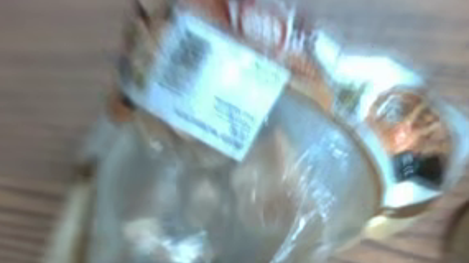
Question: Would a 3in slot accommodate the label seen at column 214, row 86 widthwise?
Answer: Yes.

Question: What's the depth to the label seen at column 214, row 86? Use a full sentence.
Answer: The camera is separated from the label seen at column 214, row 86 by 8.1in.

